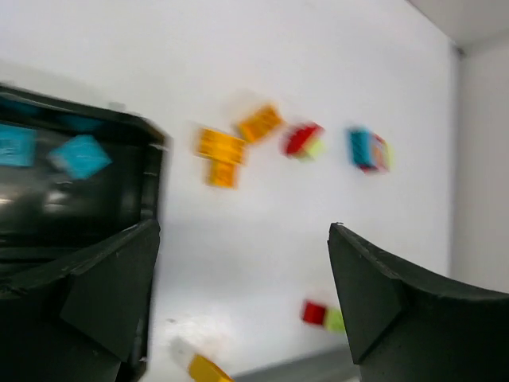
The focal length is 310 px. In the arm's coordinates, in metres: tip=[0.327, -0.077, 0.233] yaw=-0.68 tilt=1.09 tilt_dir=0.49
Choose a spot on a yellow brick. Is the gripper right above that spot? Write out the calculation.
Yellow brick: at (202, 369)
Going straight down, the gripper lands at: (124, 220)
Error right in the image ≈ 0.084 m
Error up in the image ≈ -0.167 m
Image right, in the arm's axes = (cos(yaw), sin(yaw)) = (cos(-0.68), sin(-0.68)) = (0.778, -0.629)
Image up, in the arm's axes = (-sin(yaw), cos(yaw)) = (0.629, 0.778)
Move = error right · image right + error up · image up = 0.084 · (0.778, -0.629) + (-0.167) · (0.629, 0.778) = (-0.040, -0.183) m
New position = tip + move = (0.327, -0.077) + (-0.040, -0.183) = (0.287, -0.260) m
Distance to move = √((-0.040)² + (-0.183)²) = 0.187 m
Lined up (within 0.02 m)? 0.187 ≥ 0.02, so no
